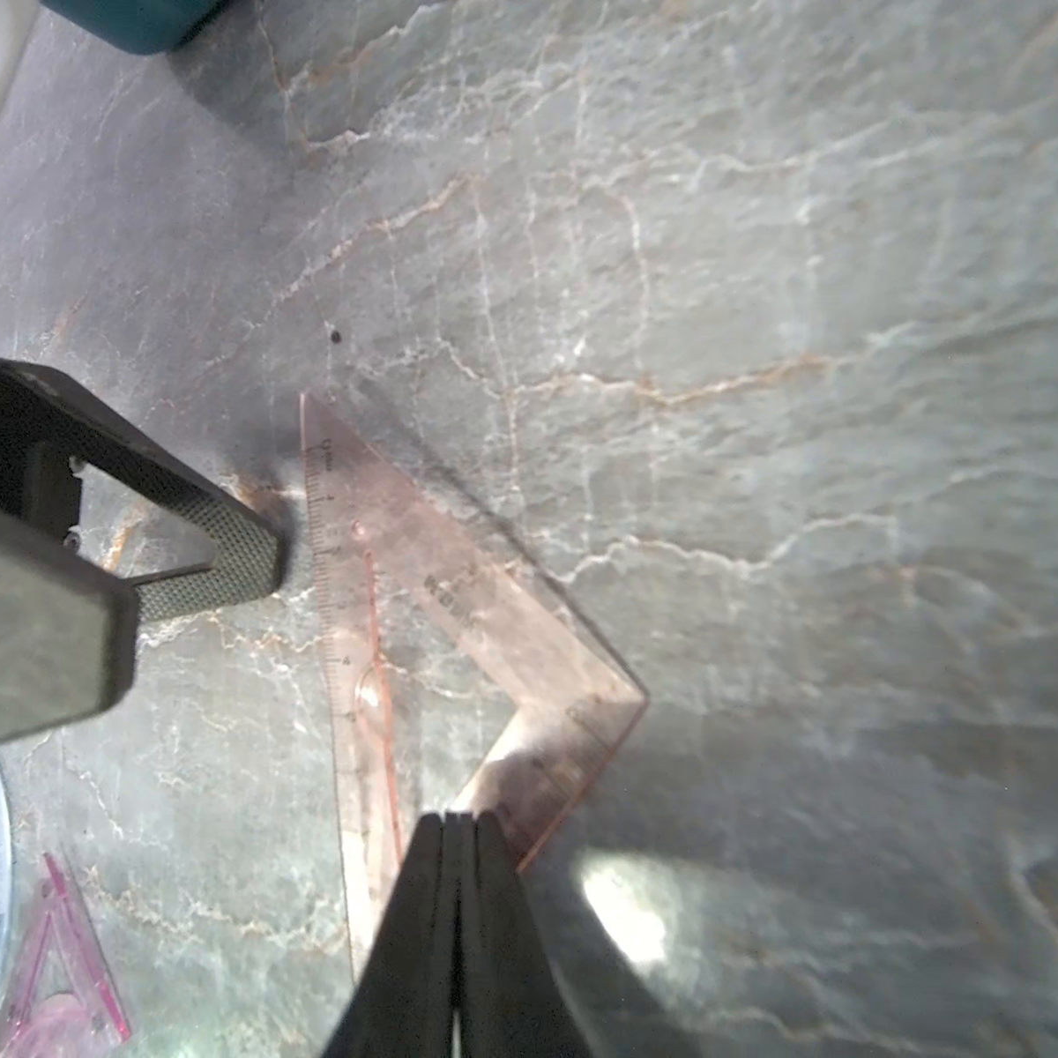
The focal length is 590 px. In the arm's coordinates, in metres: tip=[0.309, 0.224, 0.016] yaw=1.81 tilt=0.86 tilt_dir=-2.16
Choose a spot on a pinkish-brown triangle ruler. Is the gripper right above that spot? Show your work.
Pinkish-brown triangle ruler: pixel (469, 605)
Going straight down, the gripper lands at: (485, 836)
Offset right in the image ~ -0.002 m
Offset up in the image ~ 0.037 m
Image right, in the arm's axes = (cos(yaw), sin(yaw)) = (cos(1.81), sin(1.81)) = (-0.237, 0.972)
Image up, in the arm's axes = (-sin(yaw), cos(yaw)) = (-0.972, -0.237)
Move = offset right * image right + offset up * image up = -0.002 * (-0.237, 0.972) + 0.037 * (-0.972, -0.237) = (-0.035, -0.011) m
Target = tip + move = (0.309, 0.224) + (-0.035, -0.011) = (0.274, 0.213) m
Distance to move = sqrt((-0.035)**2 + (-0.011)**2) = 0.037 m
Lined up (within 0.02 m)? 0.037 >= 0.02, so no
